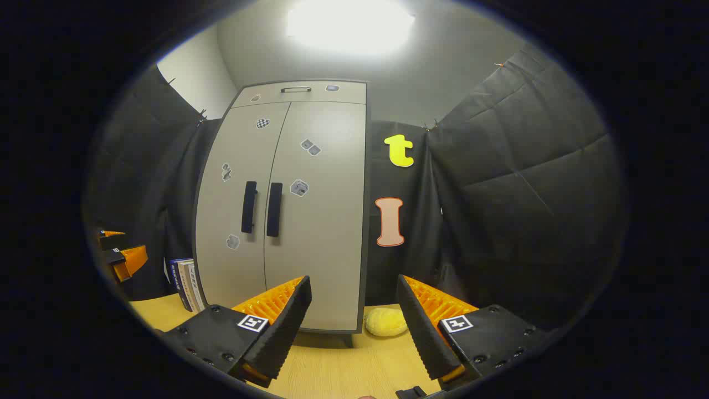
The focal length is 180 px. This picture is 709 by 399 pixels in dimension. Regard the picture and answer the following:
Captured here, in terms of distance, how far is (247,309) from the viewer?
0.07m

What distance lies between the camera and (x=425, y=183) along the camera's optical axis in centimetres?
99.8

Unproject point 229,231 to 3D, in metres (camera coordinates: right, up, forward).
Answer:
(-0.338, -0.085, 0.380)

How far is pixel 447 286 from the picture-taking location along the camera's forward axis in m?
0.74

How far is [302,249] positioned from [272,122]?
420 millimetres

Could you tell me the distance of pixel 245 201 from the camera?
358 mm

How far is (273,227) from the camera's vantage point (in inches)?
14.72

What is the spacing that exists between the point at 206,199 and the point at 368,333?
2.314ft

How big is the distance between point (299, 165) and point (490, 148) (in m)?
0.71

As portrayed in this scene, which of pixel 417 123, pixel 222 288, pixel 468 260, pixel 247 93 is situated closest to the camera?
pixel 222 288

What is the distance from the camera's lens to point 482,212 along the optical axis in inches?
23.15

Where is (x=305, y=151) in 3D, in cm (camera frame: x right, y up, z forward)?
(-13.2, 15.3, 43.0)

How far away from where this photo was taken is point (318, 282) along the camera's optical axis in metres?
0.38

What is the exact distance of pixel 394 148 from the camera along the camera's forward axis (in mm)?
1049

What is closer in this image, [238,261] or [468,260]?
[238,261]

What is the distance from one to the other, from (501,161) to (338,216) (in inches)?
24.83

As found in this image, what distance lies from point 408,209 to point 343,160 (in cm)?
65.1

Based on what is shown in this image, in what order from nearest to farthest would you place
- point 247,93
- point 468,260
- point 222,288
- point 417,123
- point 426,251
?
point 222,288 < point 247,93 < point 468,260 < point 426,251 < point 417,123

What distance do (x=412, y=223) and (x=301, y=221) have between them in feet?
2.37

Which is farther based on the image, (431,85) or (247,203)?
(431,85)

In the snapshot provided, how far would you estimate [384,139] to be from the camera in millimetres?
1063

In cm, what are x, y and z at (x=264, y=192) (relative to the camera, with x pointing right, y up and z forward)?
(-23.0, 3.2, 40.3)

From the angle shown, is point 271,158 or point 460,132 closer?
point 271,158
